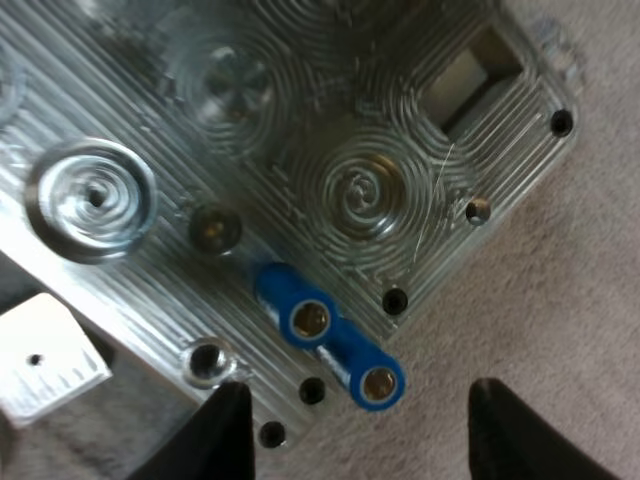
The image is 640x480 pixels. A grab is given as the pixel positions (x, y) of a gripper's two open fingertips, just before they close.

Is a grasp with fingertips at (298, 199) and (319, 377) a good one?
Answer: No

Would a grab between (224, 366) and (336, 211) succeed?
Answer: Yes

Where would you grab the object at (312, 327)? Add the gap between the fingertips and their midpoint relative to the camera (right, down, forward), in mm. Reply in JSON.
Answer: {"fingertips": [[240, 332], [334, 257]], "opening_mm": 40, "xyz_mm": [-13, 15, 204]}

